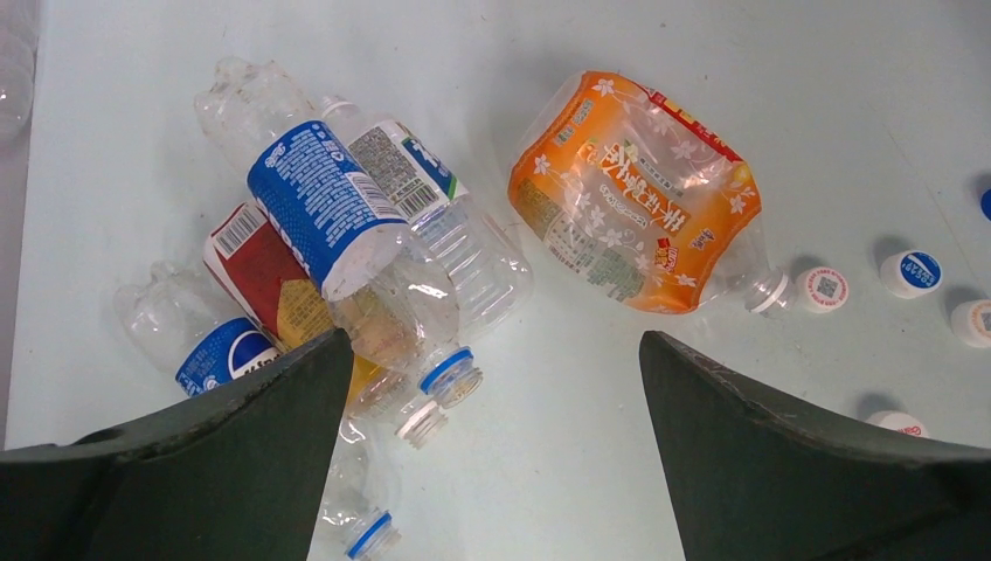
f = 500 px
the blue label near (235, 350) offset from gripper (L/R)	153 millimetres left.
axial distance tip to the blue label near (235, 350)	76 millimetres.
